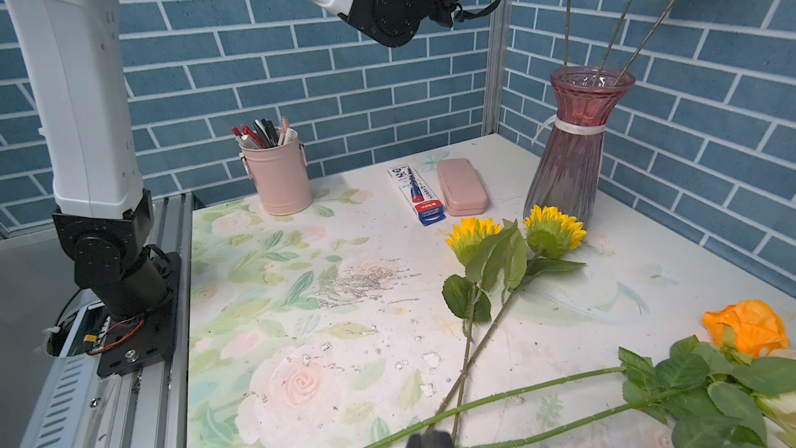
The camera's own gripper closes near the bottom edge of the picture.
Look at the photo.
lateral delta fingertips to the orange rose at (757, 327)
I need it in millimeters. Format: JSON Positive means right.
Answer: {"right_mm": 343}
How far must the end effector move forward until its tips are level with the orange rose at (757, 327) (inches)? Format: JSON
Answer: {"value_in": 8.4}
